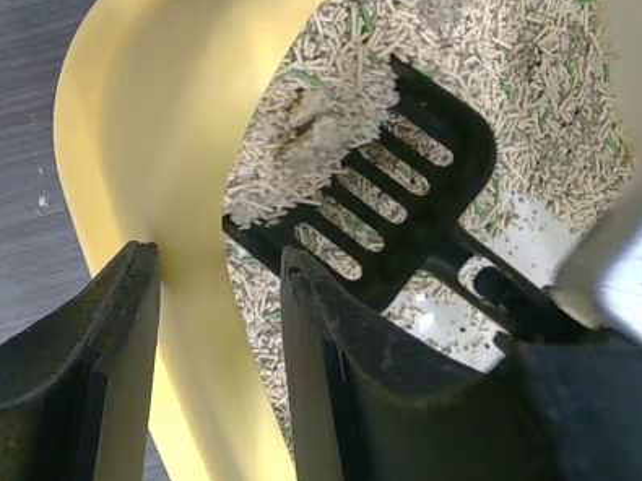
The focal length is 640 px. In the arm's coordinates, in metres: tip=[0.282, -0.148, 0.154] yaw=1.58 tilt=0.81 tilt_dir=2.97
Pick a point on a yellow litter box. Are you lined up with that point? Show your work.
Yellow litter box: pixel (176, 54)
Going straight down, the gripper lands at: (219, 258)
Gap right in the picture ~ -0.010 m
Gap up in the picture ~ 0.047 m
Picture right, in the arm's axes = (cos(yaw), sin(yaw)) = (cos(1.58), sin(1.58)) = (-0.009, 1.000)
Picture up, in the arm's axes = (-sin(yaw), cos(yaw)) = (-1.000, -0.009)
Move = gap right * picture right + gap up * picture up = -0.010 * (-0.009, 1.000) + 0.047 * (-1.000, -0.009) = (-0.047, -0.010) m
Target = tip + move = (0.282, -0.148) + (-0.047, -0.010) = (0.235, -0.158) m
Distance to move = sqrt((-0.047)**2 + (-0.010)**2) = 0.048 m
Lined up (within 0.02 m)? 0.048 >= 0.02, so no
